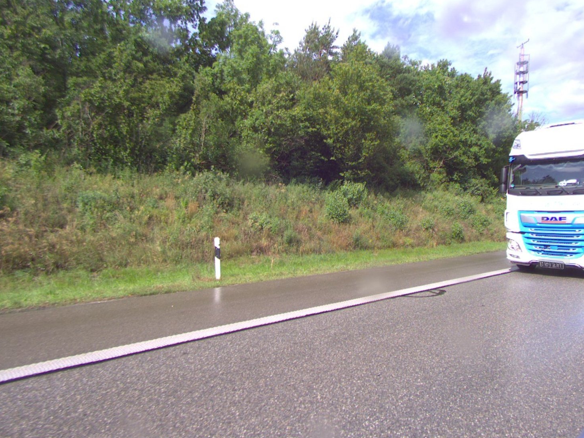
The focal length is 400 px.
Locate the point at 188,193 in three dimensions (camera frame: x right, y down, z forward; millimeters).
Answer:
(-3853, -934, 14830)

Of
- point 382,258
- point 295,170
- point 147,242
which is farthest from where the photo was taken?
point 295,170

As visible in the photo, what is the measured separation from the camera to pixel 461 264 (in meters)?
12.0

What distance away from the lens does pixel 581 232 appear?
9557 mm

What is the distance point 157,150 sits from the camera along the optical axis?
57.9 feet

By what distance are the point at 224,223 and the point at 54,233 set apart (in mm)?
5089

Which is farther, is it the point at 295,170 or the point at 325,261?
the point at 295,170

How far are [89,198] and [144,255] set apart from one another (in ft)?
8.97

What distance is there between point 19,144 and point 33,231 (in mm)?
6068

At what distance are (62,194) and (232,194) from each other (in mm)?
5906

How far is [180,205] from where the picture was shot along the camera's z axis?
14.1m

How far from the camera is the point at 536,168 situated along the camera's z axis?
11408 mm

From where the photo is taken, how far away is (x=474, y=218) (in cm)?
2449

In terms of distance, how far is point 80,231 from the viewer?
1074 cm

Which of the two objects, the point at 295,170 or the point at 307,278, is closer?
the point at 307,278

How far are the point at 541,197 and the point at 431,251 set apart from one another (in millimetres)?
6004

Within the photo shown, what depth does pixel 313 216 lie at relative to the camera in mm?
16854

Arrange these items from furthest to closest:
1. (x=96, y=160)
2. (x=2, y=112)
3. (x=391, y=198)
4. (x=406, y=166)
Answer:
(x=406, y=166)
(x=391, y=198)
(x=96, y=160)
(x=2, y=112)

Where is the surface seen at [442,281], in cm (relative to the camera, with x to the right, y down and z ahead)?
(340, 135, 894)

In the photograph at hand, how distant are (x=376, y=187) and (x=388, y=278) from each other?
596 inches

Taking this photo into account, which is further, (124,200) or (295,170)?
(295,170)

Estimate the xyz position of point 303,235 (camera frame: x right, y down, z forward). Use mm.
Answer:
(456, 597, 15009)

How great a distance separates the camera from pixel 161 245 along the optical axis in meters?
11.3
